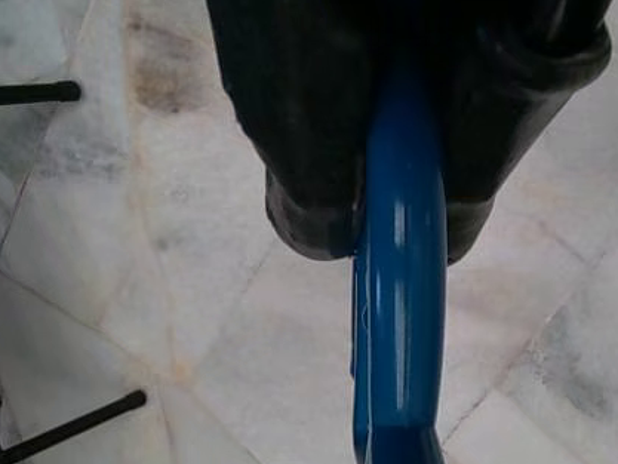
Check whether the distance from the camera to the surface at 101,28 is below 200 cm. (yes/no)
yes
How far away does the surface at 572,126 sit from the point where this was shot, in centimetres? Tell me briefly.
From the lens, the surface at 572,126 is about 60.9 cm away.
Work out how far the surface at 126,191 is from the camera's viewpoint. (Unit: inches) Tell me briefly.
Seen from the camera, the surface at 126,191 lies at a depth of 30.9 in.
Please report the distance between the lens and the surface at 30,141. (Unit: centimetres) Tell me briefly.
In this image, the depth of the surface at 30,141 is roughly 81.5 cm.
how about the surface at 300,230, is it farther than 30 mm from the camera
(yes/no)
yes
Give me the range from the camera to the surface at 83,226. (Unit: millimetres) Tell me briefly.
From the lens, the surface at 83,226 is about 828 mm away.
